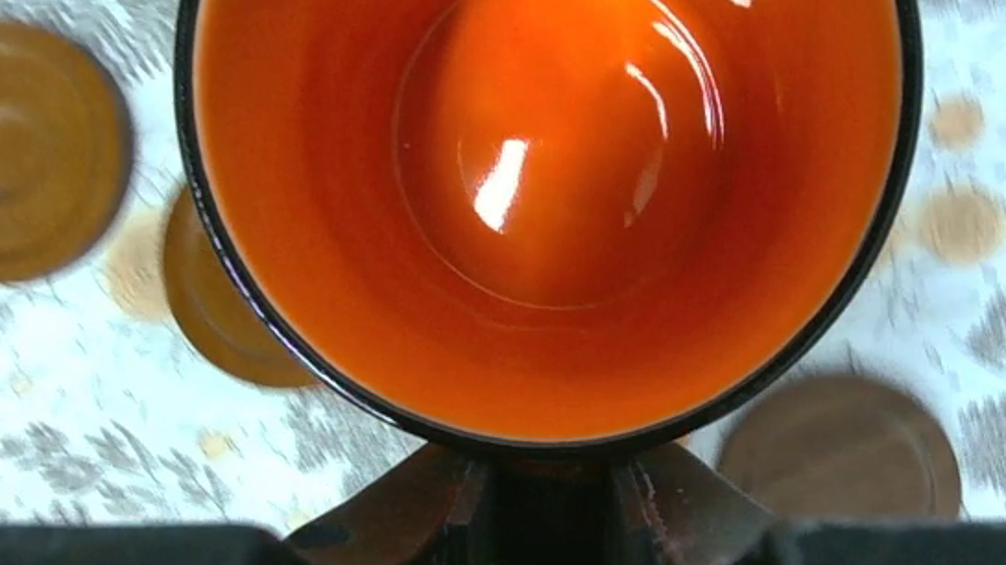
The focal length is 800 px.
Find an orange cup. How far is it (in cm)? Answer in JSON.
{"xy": [547, 47], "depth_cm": 13.2}
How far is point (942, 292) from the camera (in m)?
0.300
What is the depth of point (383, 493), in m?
0.087
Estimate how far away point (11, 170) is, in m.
0.328
